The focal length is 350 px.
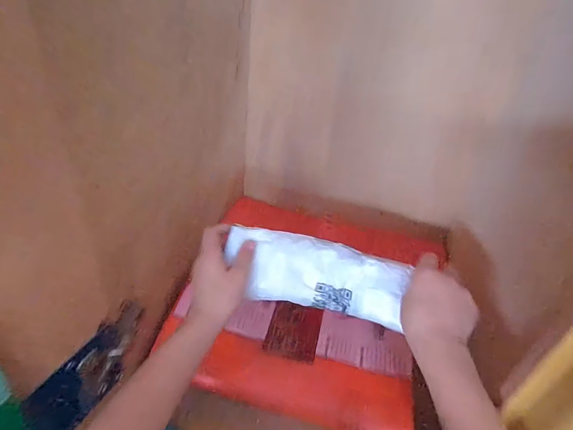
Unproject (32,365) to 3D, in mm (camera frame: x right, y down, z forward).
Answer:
(-192, 113, 265)

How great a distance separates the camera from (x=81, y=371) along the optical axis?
1.034ft

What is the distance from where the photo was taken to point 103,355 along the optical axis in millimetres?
336

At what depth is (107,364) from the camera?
345mm

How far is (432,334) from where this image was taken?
1.007 ft

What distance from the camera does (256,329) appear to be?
1.484 ft

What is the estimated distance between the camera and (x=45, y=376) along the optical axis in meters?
0.280

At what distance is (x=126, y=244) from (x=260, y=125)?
38.1cm

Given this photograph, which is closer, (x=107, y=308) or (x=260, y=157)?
(x=107, y=308)

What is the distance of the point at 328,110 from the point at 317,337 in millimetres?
401

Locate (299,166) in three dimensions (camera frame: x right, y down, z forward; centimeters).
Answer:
(2.5, -9.3, 68.0)

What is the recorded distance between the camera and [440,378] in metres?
0.287

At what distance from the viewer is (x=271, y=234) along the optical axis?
0.401 m

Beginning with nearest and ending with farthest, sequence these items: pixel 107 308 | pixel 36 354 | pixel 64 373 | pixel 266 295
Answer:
1. pixel 36 354
2. pixel 64 373
3. pixel 107 308
4. pixel 266 295

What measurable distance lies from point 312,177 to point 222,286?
39.5 cm

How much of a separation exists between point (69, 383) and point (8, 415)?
4.9 cm

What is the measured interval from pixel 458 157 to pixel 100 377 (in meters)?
0.593

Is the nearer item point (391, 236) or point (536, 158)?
point (536, 158)

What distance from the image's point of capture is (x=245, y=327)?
450 millimetres

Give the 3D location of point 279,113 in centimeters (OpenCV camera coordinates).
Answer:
(-1.3, -18.7, 64.8)

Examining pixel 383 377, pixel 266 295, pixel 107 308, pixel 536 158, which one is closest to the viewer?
pixel 107 308

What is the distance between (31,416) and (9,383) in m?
0.046

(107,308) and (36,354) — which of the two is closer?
(36,354)
